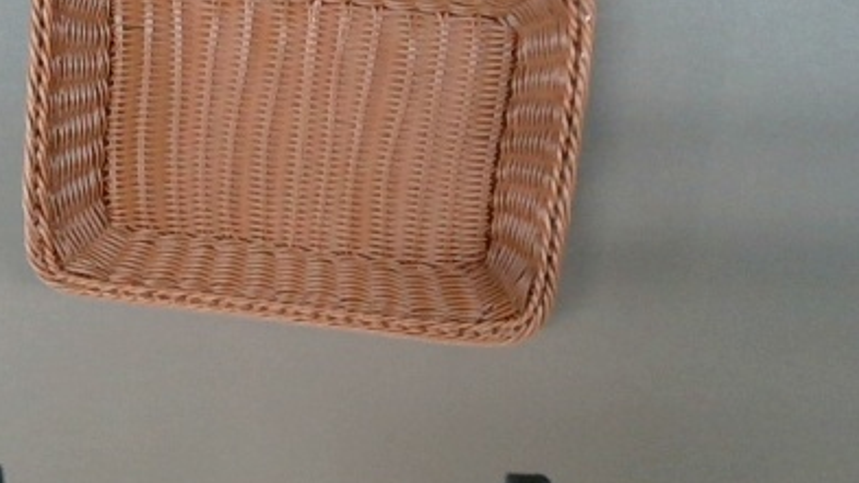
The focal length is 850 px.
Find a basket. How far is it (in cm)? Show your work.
Position in the image: (293, 123)
Edge pixels: (30, 95), (575, 157)
Apparent size = √((575 − 30)² + (157 − 95)²) = 549 px
True size ≈ 34.4 cm
Distance = focal length × true size / apparent size = 850 × 34.4 / 549 = 53.3 cm
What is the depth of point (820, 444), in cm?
60.9
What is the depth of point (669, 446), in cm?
61.6
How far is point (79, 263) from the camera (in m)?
0.568
